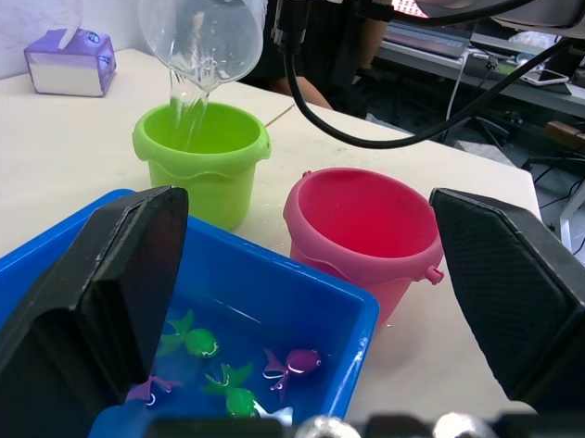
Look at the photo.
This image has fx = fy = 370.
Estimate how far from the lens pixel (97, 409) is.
Approx. 6.5 cm
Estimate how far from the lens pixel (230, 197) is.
Approx. 33.8 cm
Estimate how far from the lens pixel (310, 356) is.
Approx. 23.2 cm
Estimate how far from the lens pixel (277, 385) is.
Approx. 22.3 cm
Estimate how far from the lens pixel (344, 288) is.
Approx. 21.4 cm
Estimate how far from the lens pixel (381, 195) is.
Approx. 30.5 cm
